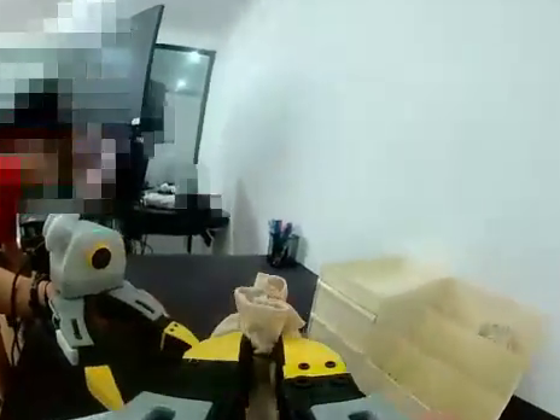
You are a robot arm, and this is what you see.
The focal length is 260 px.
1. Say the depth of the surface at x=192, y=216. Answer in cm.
137.4 centimeters
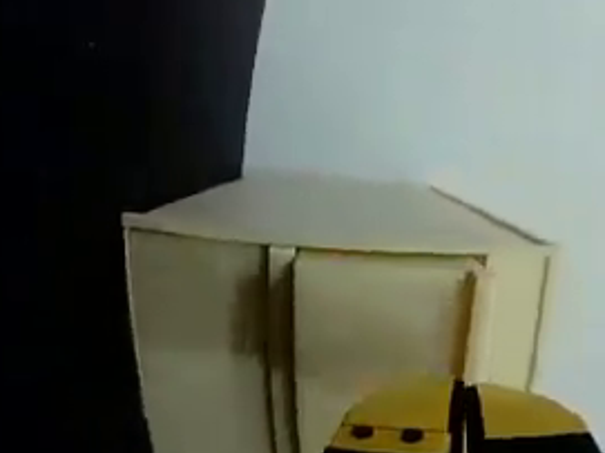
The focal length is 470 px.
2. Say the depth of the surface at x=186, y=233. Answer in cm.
14.6 centimeters
